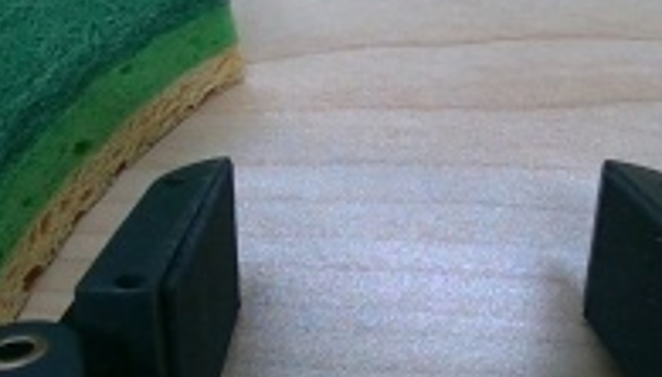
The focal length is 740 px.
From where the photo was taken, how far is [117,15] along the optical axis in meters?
0.103

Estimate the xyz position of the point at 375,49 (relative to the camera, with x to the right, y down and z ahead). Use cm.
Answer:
(0.8, -2.5, 13.3)

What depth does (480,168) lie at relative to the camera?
0.393 ft

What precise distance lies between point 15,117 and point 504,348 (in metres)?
0.073

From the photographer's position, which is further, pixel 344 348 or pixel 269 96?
pixel 269 96

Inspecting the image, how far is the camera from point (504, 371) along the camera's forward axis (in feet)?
0.339

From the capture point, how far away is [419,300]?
0.109 meters

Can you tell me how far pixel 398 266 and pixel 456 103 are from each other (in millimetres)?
32

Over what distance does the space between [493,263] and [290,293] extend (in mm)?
31

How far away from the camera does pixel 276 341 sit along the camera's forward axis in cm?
10.6

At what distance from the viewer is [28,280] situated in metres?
0.108

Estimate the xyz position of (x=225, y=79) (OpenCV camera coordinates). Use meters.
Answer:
(-0.018, -0.018, 0.126)

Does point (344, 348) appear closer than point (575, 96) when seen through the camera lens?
Yes

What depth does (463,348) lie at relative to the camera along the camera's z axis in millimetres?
105

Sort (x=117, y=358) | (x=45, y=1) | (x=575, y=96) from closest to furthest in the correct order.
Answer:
(x=117, y=358), (x=45, y=1), (x=575, y=96)

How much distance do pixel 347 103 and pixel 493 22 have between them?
3.3cm

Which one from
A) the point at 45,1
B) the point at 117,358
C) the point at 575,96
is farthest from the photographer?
the point at 575,96

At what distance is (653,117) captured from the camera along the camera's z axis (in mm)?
124

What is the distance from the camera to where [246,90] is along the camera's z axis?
0.129 meters

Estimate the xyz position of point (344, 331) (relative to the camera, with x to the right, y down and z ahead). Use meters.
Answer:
(0.002, 0.021, 0.107)
